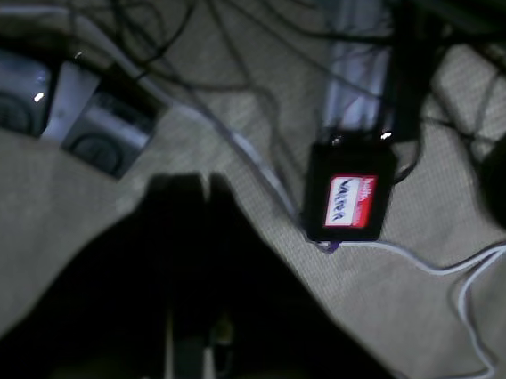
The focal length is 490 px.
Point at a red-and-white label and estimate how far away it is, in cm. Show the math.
Pixel: (348, 192)
Opposite edges: (327, 198), (371, 204)
Apparent span = sqrt((371 - 327)**2 + (204 - 198)**2) = 44 px
True span ~ 5.9 cm
Depth = focal length * true span / apparent span = 490 * 5.9 / 44 = 65.7 cm
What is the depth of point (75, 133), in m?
0.639
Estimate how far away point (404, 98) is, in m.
0.585
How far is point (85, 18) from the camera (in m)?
0.592
